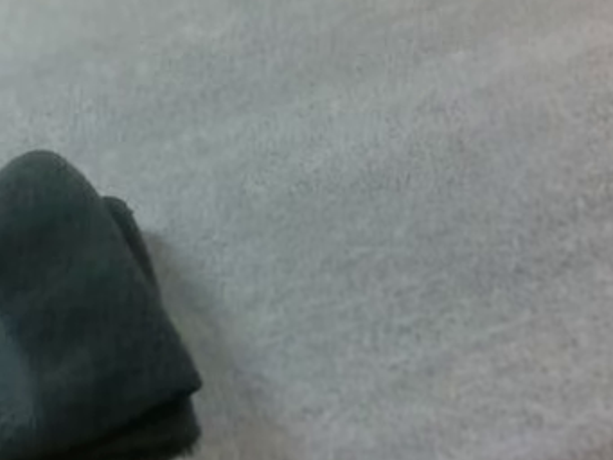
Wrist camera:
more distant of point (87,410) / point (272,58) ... Point (272,58).
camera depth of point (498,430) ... 406mm.
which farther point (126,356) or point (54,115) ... Point (54,115).
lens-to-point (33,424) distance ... 397mm.
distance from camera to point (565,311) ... 440mm.
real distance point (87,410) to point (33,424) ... 20mm.
